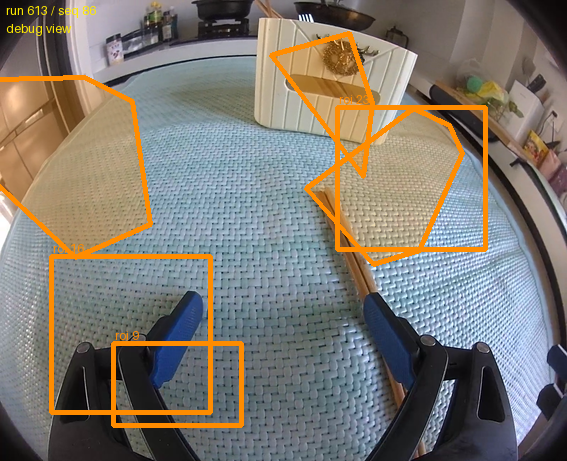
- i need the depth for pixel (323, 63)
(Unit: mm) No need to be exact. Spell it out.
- One hundred fifty-one millimetres.
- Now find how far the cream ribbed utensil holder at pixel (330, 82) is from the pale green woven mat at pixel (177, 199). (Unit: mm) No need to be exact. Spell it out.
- One hundred seventy-two millimetres.
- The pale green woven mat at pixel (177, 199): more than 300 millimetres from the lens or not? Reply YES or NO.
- NO.
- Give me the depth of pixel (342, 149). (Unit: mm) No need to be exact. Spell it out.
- Two hundred fourteen millimetres.
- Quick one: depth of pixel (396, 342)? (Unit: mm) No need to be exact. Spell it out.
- Seventy-three millimetres.
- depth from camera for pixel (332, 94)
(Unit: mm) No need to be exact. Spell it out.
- One hundred seventy-eight millimetres.
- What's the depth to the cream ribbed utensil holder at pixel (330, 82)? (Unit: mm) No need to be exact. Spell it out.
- One hundred sixty-seven millimetres.
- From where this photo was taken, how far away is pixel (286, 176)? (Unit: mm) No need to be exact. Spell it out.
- One hundred seventy-four millimetres.
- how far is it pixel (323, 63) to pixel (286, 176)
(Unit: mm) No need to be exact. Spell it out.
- One hundred fifteen millimetres.
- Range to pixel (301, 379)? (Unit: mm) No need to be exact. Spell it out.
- Ninety-four millimetres.
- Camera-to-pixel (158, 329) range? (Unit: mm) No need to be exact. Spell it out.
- Seventy-five millimetres.
